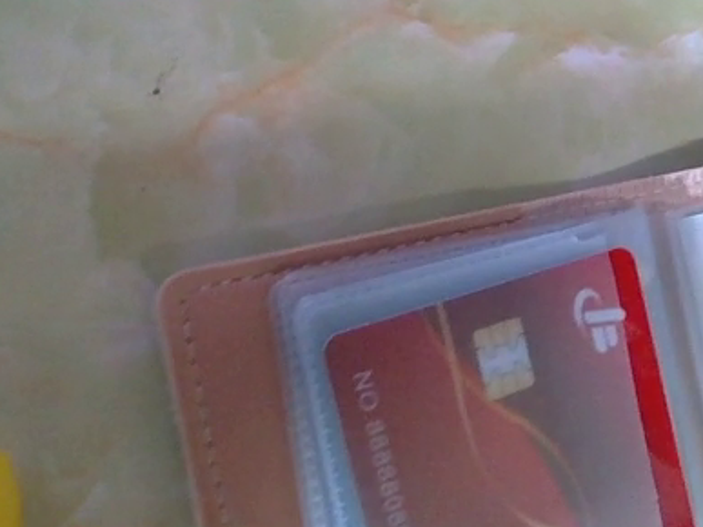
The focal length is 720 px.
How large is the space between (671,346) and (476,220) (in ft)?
0.129

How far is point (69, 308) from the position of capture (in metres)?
0.100

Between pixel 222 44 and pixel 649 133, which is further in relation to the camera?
pixel 649 133

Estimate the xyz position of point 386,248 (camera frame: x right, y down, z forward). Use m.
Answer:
(0.005, -0.003, 0.113)

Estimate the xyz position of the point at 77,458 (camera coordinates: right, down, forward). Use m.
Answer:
(-0.038, 0.027, 0.101)

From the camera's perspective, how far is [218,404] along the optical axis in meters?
0.103

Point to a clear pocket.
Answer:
[304,318]

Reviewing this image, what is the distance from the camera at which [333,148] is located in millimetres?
112

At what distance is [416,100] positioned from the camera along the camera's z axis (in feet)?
0.381

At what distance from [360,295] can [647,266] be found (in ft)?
0.167

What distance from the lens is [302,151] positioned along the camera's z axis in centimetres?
11.0

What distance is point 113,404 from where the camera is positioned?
102mm

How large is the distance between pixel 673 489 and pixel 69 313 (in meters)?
0.099

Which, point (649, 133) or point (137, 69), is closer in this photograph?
point (137, 69)

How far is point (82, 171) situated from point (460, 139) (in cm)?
6.0

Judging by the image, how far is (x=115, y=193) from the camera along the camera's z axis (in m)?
0.102

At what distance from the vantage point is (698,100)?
134mm
